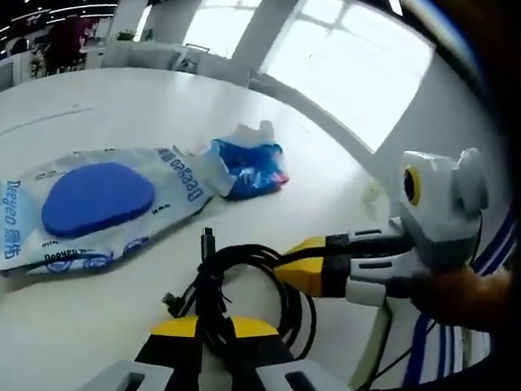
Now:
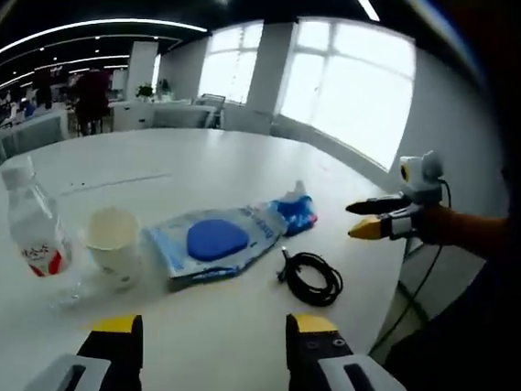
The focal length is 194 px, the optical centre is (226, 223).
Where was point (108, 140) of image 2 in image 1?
[51, 82]
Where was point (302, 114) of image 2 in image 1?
[290, 77]
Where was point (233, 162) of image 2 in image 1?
[177, 98]
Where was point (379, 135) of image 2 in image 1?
[371, 114]
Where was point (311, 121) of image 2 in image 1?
[299, 85]
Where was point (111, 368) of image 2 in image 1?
on the gripper
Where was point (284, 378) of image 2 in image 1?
out of view
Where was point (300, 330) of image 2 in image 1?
on the gripper
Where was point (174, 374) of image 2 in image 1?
out of view
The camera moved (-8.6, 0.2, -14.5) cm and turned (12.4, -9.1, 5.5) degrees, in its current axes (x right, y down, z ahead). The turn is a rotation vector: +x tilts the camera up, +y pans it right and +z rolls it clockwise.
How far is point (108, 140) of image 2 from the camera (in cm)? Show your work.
Same point in image 1: (51, 82)
Lens distortion: too large to triangulate
Estimated depth: about 61.8 cm
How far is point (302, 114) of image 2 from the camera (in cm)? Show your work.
Same point in image 1: (290, 77)
Lens distortion: too large to triangulate
Estimated depth: about 207.9 cm
